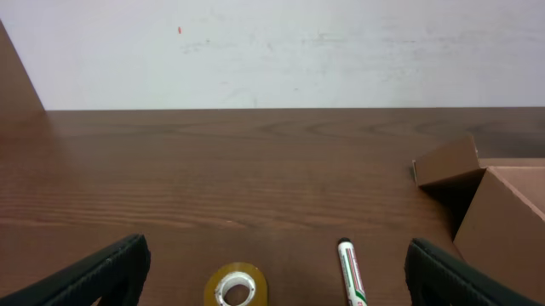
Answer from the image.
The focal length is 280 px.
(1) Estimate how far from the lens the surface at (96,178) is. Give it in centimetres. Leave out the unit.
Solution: 40.9
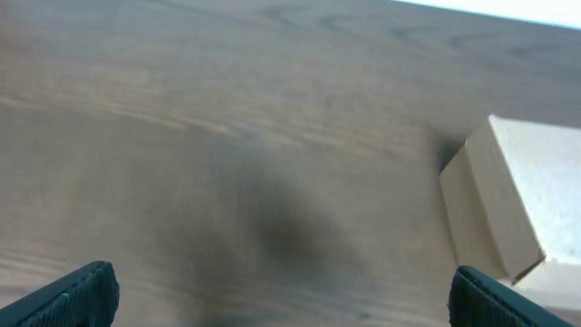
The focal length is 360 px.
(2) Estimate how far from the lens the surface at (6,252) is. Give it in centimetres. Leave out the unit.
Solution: 29.5
